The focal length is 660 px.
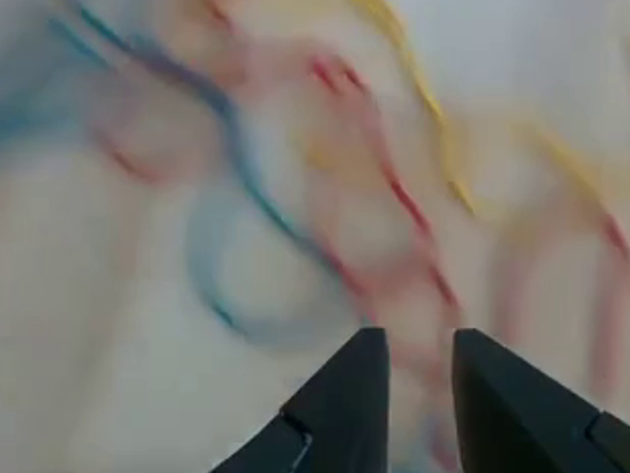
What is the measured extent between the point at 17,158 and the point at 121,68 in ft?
0.137

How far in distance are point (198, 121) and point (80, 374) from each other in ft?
0.269

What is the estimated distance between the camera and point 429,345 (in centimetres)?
19.0

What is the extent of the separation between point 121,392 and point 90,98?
91 mm

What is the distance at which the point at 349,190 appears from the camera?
8.03 inches

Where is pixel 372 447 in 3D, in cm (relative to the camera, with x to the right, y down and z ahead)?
(0.6, 2.2, 7.0)

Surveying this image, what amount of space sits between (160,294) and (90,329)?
0.82 inches

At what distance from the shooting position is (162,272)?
19.6 centimetres

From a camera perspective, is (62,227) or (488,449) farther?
(62,227)

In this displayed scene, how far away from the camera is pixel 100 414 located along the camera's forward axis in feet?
0.601

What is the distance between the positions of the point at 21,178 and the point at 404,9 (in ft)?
0.436

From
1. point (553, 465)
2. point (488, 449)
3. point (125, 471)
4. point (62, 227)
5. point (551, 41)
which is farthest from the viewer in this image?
point (551, 41)

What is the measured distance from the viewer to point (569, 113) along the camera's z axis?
213mm

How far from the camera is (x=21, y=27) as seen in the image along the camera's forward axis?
0.721 feet

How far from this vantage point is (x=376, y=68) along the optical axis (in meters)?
0.217

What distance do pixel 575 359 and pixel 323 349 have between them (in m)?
0.074

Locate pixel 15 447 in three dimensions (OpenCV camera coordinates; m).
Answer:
(-0.079, 0.056, 0.181)

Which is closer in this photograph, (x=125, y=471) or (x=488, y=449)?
(x=488, y=449)

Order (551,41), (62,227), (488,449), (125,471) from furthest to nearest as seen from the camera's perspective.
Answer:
1. (551,41)
2. (62,227)
3. (125,471)
4. (488,449)

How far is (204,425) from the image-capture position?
183 mm

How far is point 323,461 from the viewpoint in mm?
63

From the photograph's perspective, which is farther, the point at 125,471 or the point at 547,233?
the point at 547,233

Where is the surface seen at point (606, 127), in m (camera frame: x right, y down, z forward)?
(0.096, -0.036, 0.212)
